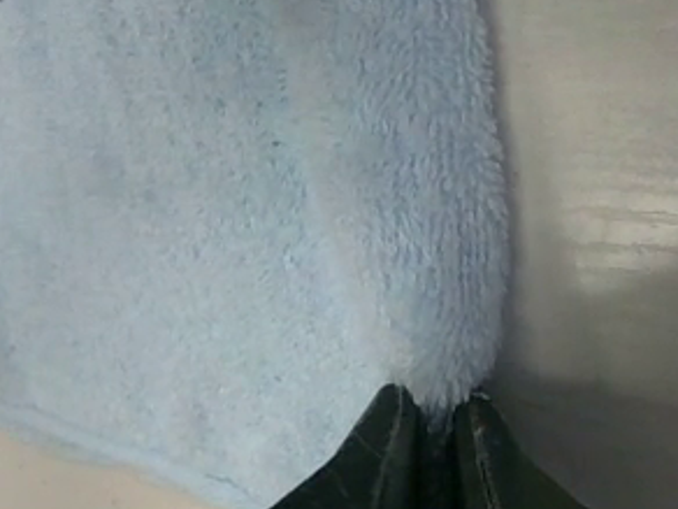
extra depth of the spot at pixel (268,31) over the spot at pixel (409,479): 1.3 inches
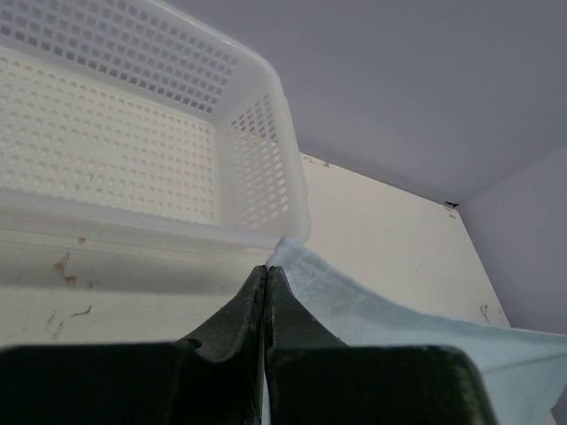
extra depth of the spot at pixel (128,69) over the spot at pixel (40,227): 5.1 inches
